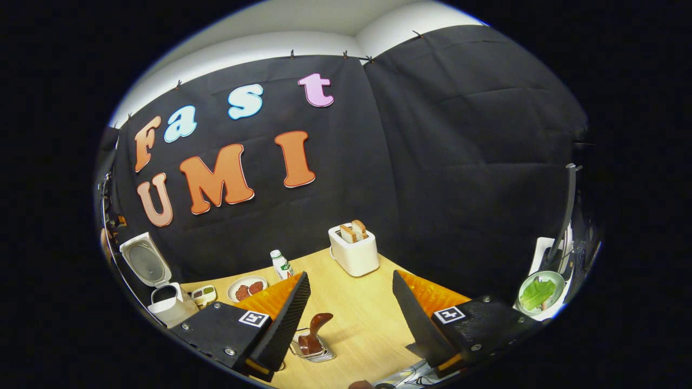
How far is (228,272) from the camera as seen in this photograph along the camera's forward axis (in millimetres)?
708

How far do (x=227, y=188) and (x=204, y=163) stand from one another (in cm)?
19.8

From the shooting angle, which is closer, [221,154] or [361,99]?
[221,154]

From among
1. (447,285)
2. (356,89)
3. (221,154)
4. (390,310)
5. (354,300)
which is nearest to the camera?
(390,310)

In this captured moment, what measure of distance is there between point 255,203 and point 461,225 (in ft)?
3.250

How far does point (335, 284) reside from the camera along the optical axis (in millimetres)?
551

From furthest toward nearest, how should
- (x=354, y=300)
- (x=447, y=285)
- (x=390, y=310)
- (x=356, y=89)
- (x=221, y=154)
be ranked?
(x=356, y=89) → (x=447, y=285) → (x=221, y=154) → (x=354, y=300) → (x=390, y=310)

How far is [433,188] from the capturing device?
2.585 feet

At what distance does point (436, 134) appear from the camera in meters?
0.687

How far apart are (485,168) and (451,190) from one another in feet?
0.680

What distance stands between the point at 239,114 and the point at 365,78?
85.5cm

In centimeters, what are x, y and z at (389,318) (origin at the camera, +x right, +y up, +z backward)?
(10.9, -36.5, -34.4)

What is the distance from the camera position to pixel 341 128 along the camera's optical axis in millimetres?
900

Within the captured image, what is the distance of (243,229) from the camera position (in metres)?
0.733

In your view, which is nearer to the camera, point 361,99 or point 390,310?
point 390,310

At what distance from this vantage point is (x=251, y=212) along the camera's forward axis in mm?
742

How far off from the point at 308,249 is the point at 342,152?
0.628m

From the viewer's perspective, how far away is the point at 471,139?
0.553 metres

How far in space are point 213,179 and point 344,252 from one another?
70.6 cm

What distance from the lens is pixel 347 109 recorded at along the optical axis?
902mm

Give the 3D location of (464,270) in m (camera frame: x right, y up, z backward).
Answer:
(0.614, -0.437, -0.686)

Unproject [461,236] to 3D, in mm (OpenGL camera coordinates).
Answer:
(550, -217, -695)

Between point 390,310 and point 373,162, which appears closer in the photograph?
point 390,310
